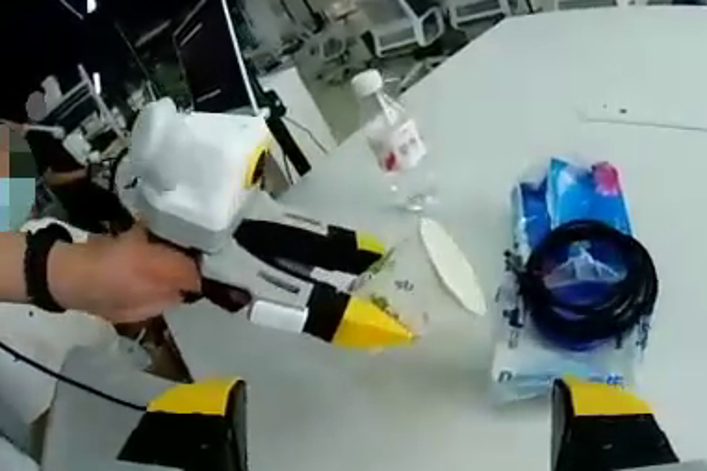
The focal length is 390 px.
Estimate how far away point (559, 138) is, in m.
0.469
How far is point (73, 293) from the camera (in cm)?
19.2
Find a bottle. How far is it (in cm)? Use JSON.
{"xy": [392, 132], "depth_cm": 41.8}
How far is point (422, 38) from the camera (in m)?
2.929
